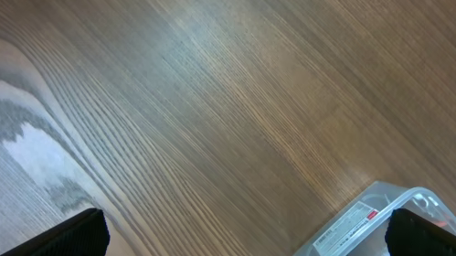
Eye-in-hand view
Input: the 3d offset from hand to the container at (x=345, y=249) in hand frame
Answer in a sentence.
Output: It's 97 mm to the right, 178 mm down and 139 mm forward.
